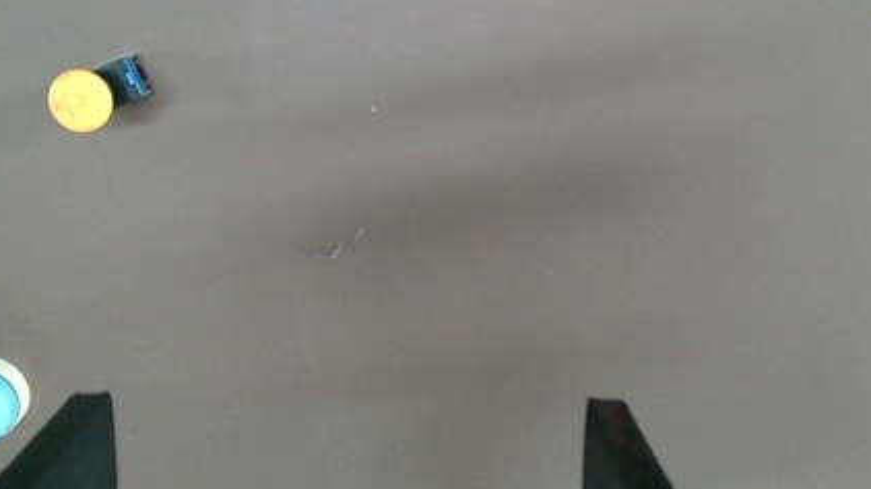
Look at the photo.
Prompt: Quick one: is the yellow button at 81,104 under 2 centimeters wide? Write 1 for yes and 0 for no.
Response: 0

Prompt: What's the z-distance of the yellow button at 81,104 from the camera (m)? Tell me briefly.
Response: The camera sees the yellow button at 81,104 at a depth of 0.485 meters.

